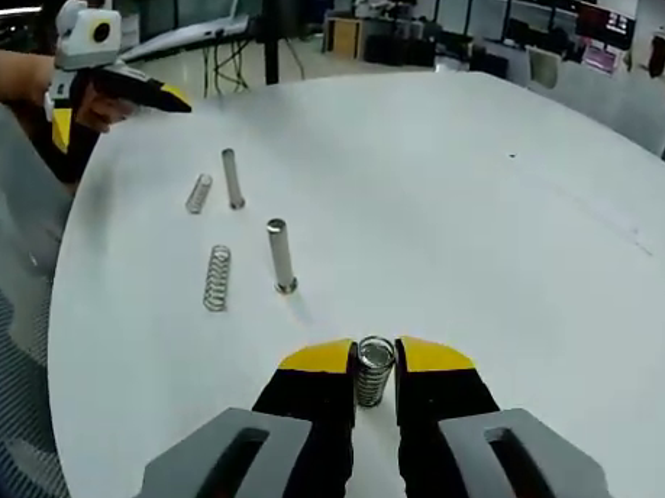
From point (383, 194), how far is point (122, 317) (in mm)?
268

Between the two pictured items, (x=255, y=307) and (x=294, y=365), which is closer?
(x=294, y=365)

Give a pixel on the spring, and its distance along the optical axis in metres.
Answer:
(374, 369), 0.112 metres

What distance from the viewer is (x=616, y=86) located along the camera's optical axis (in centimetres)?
54.7

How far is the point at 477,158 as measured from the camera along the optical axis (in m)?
0.375

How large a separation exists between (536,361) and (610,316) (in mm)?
102

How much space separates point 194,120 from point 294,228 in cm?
35.5

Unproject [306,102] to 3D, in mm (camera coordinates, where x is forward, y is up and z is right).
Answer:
(529, 274, -54)

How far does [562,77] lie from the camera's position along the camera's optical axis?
719 mm

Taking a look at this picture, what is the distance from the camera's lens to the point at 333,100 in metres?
0.536

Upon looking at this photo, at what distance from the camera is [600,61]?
164.8 centimetres

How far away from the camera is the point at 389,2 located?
3.806m

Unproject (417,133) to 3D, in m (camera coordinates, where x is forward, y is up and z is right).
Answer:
(0.429, 0.174, 0.129)

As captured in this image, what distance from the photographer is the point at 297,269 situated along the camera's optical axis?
234 millimetres

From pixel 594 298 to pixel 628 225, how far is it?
0.192m

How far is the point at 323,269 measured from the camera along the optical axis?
9.22 inches

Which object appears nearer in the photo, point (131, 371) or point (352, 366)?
point (352, 366)

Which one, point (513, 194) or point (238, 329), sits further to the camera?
point (513, 194)
